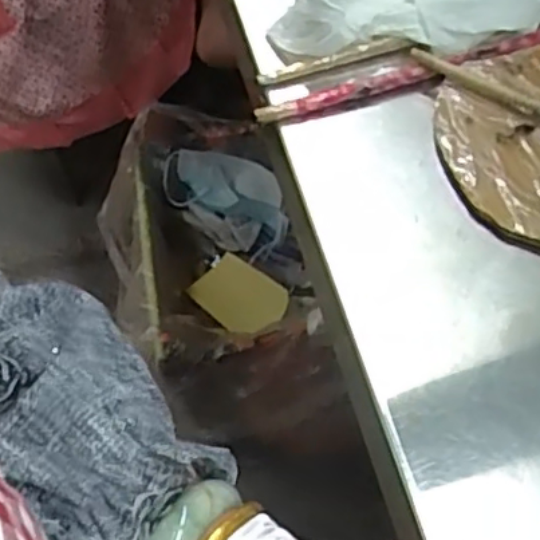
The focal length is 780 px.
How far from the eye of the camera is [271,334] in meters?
0.777

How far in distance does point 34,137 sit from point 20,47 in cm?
20.7

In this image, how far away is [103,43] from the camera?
104.2 cm

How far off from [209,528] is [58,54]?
3.005 ft

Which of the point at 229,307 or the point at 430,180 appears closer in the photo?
the point at 430,180

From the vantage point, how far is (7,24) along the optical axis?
98.3 cm

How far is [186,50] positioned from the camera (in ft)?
3.359

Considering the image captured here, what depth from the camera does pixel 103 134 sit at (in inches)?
48.18

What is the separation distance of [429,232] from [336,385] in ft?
1.488

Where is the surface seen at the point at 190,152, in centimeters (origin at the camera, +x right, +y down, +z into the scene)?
(-9.6, -14.3, 94.1)

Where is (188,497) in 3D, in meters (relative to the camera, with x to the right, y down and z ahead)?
(-0.029, 0.082, 0.277)

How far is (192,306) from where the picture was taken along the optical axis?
2.841ft

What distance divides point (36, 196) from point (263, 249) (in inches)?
24.47

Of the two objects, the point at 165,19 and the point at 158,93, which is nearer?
the point at 165,19

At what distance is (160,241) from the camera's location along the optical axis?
925 mm

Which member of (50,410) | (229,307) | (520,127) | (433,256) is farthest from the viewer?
(229,307)

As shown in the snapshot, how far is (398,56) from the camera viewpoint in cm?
48.8

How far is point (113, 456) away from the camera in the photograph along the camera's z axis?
0.943 ft

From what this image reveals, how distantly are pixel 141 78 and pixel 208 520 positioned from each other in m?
0.902

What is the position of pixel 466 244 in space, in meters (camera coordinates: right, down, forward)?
(0.106, -0.014, 0.419)

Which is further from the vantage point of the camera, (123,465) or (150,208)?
(150,208)

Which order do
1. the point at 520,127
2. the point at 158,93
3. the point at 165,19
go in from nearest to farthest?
the point at 520,127
the point at 165,19
the point at 158,93

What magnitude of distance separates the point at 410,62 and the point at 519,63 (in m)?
0.067
